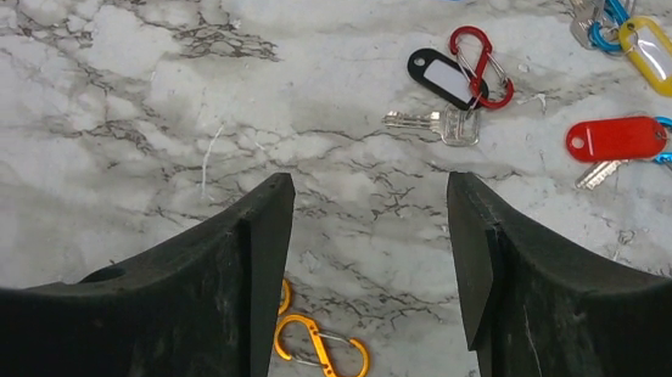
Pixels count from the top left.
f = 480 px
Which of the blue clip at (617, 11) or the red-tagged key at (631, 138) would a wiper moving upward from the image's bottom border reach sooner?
The red-tagged key
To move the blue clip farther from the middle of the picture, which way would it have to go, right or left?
Right
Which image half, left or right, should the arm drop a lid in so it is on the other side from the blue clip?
Left
